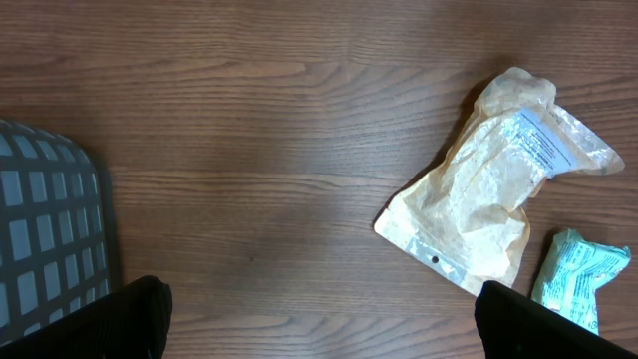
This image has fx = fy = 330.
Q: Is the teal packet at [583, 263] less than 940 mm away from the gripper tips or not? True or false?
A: true
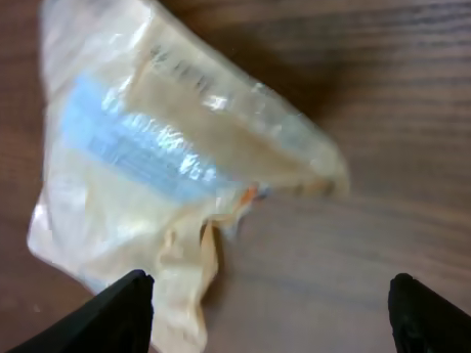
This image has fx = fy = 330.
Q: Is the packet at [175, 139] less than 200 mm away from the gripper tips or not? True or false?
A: true
